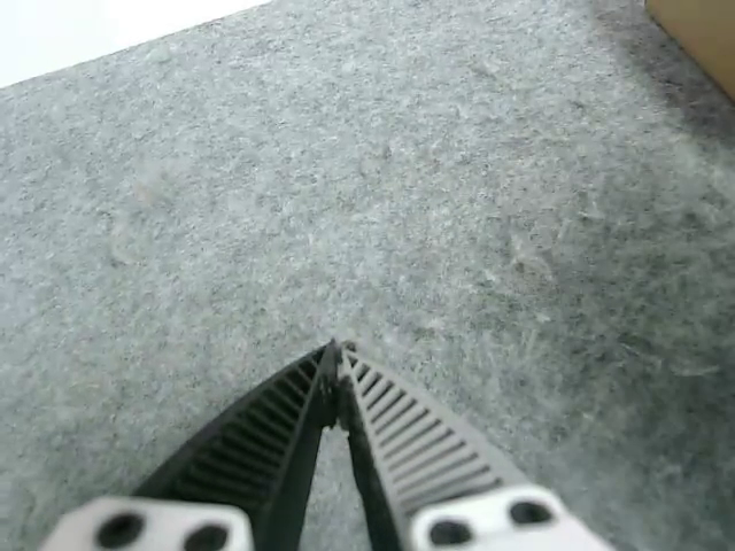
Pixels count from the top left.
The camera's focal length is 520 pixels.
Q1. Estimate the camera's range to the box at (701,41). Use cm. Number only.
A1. 24.9

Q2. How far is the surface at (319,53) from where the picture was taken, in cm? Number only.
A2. 33.3

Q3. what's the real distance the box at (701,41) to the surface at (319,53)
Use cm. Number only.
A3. 21.1

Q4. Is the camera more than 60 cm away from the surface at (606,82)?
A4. no

